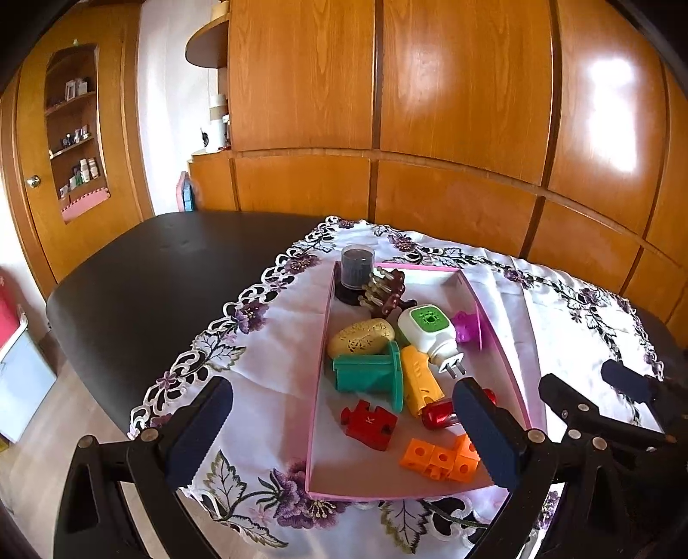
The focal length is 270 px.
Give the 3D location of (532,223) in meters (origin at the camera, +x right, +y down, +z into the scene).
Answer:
(0.432, -0.175, 0.469)

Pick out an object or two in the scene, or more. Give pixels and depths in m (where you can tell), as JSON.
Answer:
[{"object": "dark cylinder", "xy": [356, 267], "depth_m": 0.321}, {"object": "shelf alcove", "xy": [78, 141]}, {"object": "shallow pink box", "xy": [491, 369], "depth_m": 0.250}, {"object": "dark table", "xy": [151, 275], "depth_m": 0.418}]

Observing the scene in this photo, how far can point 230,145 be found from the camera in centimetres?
64.2

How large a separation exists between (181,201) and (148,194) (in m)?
1.127

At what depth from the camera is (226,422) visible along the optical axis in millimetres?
210

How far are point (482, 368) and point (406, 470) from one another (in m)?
0.144

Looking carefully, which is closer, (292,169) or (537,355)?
(537,355)

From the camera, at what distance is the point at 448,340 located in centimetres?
23.9

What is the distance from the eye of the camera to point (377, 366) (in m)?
0.224

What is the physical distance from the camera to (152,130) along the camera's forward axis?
1107mm

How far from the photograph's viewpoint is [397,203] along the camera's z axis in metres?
0.558

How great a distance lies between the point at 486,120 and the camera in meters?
0.378

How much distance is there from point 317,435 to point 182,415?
0.159 meters

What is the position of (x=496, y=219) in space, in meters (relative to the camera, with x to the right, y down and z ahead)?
(0.346, -0.182, 0.499)

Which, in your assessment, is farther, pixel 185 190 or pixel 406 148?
pixel 185 190

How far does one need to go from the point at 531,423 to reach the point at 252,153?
0.771 metres

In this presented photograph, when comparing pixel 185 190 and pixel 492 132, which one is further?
pixel 185 190

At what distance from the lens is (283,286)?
0.380 meters
